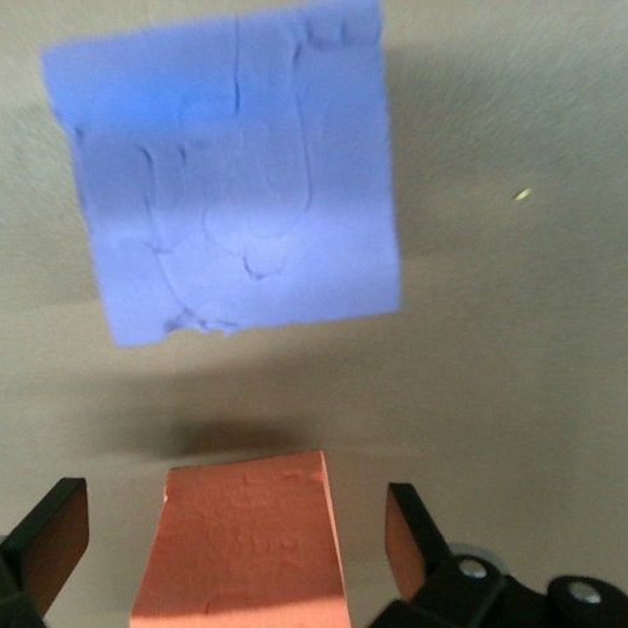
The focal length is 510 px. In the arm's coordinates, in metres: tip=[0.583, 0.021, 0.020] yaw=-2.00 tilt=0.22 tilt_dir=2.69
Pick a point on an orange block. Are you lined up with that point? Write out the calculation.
Orange block: pixel (246, 537)
Spot straight below the gripper: (237, 511)
Gap right in the picture ≈ 0.003 m
Gap up in the picture ≈ -0.002 m
Picture right, in the arm's axes = (cos(yaw), sin(yaw)) = (cos(-2.00), sin(-2.00)) = (-0.416, -0.909)
Picture up, in the arm's axes = (-sin(yaw), cos(yaw)) = (0.909, -0.416)
Move = gap right · picture right + gap up · picture up = 0.003 · (-0.416, -0.909) + (-0.002) · (0.909, -0.416) = (-0.003, -0.002) m
Target = tip + move = (0.583, 0.021) + (-0.003, -0.002) = (0.580, 0.019) m
Length of the move = √((-0.003)² + (-0.002)²) = 0.004 m
Lined up (within 0.02 m)? 0.004 < 0.02, so yes
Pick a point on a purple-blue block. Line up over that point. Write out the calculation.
Purple-blue block: pixel (234, 182)
Spot straight below the gripper: (237, 511)
Gap right in the picture ≈ 0.006 m
Gap up in the picture ≈ 0.105 m
Picture right, in the arm's axes = (cos(yaw), sin(yaw)) = (cos(-2.00), sin(-2.00)) = (-0.416, -0.909)
Picture up, in the arm's axes = (-sin(yaw), cos(yaw)) = (0.909, -0.416)
Move = gap right · picture right + gap up · picture up = 0.006 · (-0.416, -0.909) + 0.105 · (0.909, -0.416) = (0.093, -0.049) m
Target = tip + move = (0.583, 0.021) + (0.093, -0.049) = (0.676, -0.028) m
Length of the move = √(0.093² + (-0.049)²) = 0.105 m
Already lined up (within 0.02 m)? 0.105 ≥ 0.02, so no
